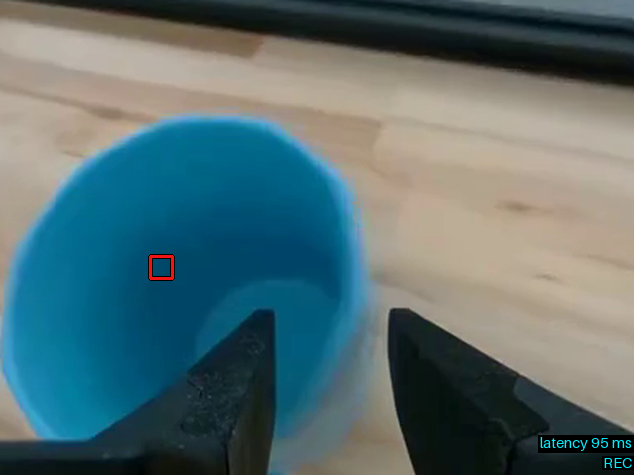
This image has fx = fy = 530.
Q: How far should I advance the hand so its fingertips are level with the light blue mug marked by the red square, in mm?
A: 62 mm
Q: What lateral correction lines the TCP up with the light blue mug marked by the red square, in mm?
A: Left 52 mm
